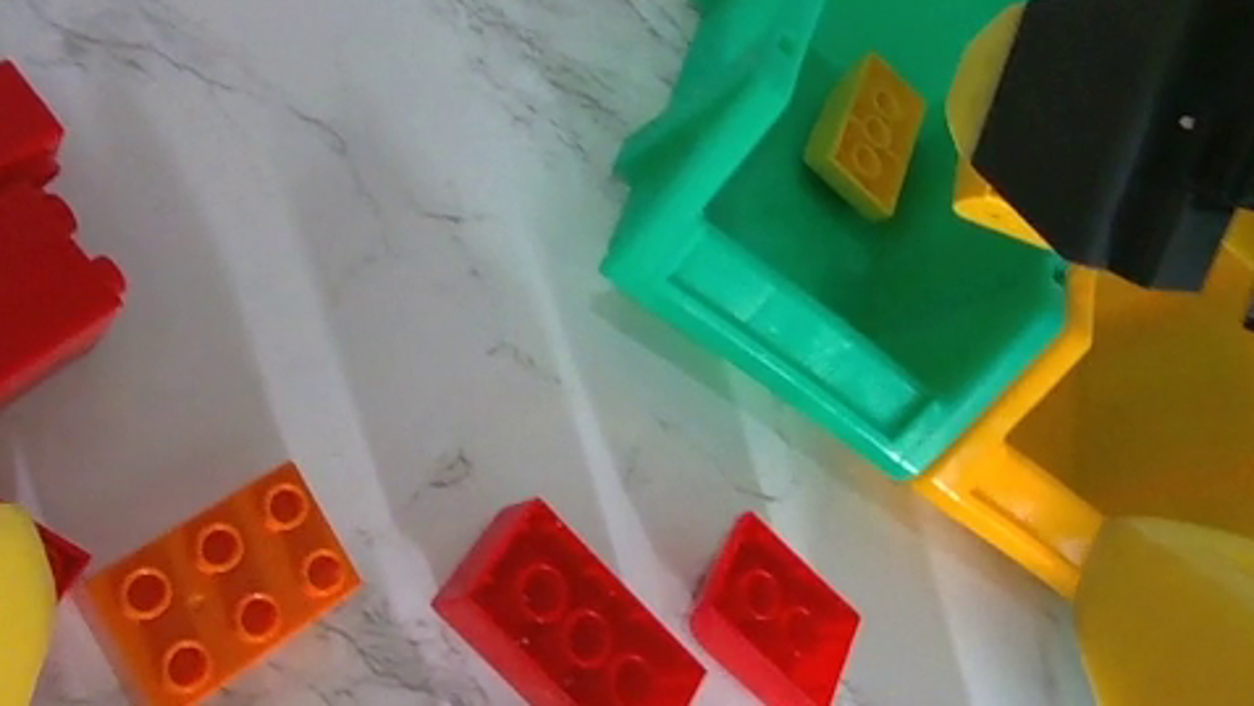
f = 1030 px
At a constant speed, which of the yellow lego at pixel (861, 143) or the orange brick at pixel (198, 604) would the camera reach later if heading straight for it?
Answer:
the yellow lego
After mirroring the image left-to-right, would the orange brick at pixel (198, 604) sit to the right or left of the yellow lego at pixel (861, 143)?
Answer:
right
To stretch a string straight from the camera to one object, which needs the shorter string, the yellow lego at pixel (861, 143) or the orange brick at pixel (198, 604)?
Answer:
the orange brick
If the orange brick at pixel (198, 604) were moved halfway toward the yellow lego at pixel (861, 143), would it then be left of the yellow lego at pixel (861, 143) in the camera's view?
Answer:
yes
